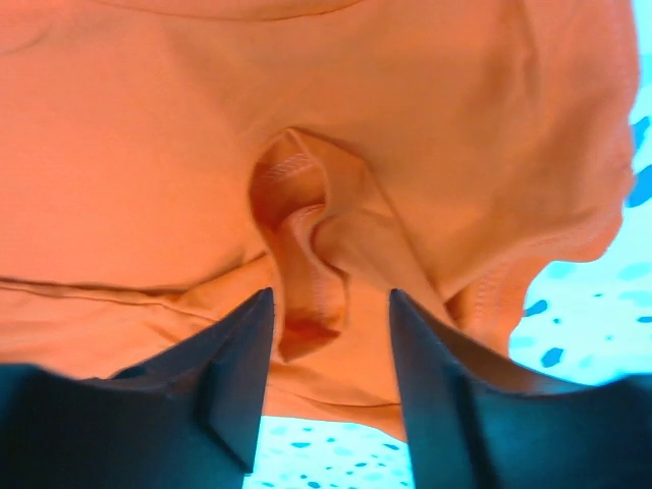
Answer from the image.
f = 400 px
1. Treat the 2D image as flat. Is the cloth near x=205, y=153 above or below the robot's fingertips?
above
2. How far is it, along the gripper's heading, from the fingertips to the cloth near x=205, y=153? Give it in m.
0.061 metres
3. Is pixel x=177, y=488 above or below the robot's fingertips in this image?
below
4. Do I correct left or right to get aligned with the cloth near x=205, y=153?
left
